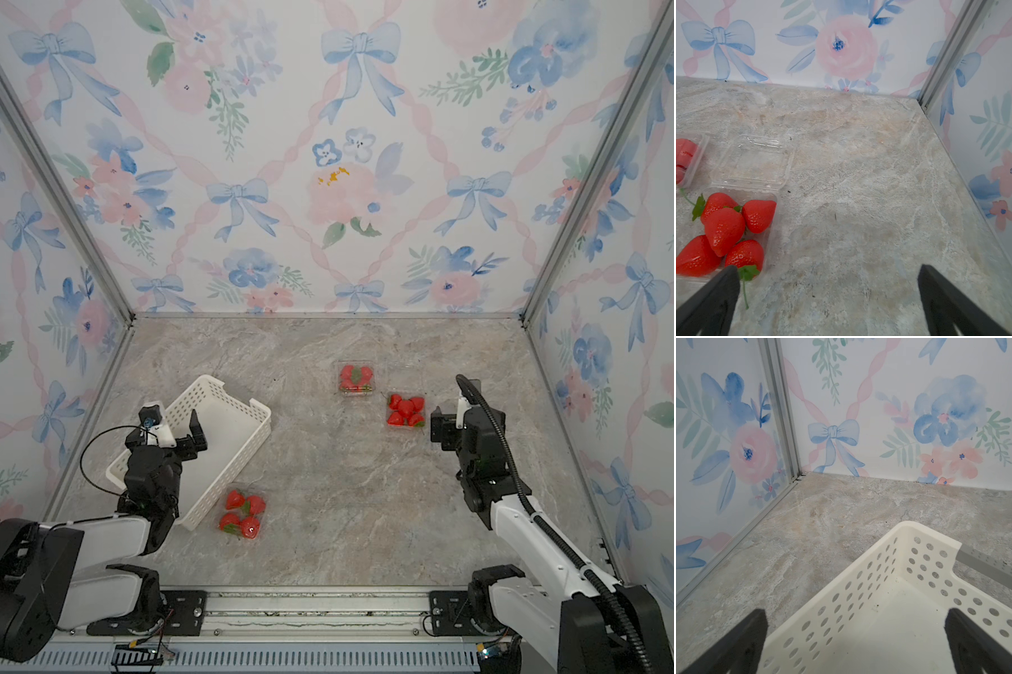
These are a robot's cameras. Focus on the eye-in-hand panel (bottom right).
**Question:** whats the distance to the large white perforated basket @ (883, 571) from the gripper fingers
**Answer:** 13.4 cm

